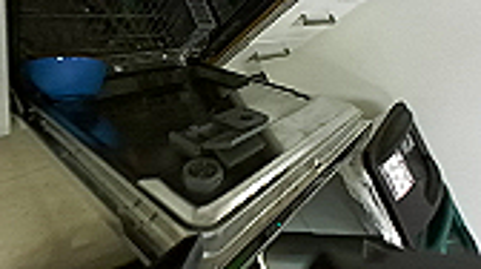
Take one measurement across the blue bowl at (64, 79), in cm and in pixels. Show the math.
True span ~ 9.0 cm
Endpoints: (64, 58), (64, 98)
Apparent span = 98 - 58 = 40 px
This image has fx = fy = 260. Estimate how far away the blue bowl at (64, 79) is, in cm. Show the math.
Depth = focal length * true span / apparent span = 260 * 9.0 / 40 = 58.5 cm
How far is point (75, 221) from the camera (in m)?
0.802
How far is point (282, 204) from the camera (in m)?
0.359
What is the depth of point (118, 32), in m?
0.804
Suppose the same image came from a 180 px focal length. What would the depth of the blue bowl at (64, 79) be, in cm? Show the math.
Depth = focal length * true span / apparent span = 180 * 9.0 / 40 = 40.5 cm
